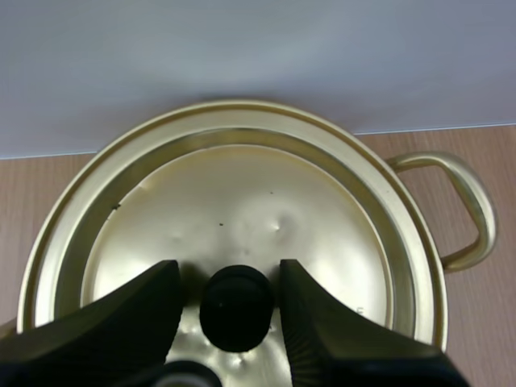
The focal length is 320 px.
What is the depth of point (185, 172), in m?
0.14
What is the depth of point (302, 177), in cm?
14.1
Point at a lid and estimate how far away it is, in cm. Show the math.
Position in the image: (214, 185)
Edges: (51, 212), (423, 226)
Size in the image = √((423 − 51)² + (226 − 212)²) = 372 px
True size ≈ 16.0 cm
Depth = focal length × true size ÷ size in the image = 320 × 16.0 ÷ 372 = 13.8 cm
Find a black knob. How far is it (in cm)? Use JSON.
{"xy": [237, 304], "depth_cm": 11.1}
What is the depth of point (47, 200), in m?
0.20
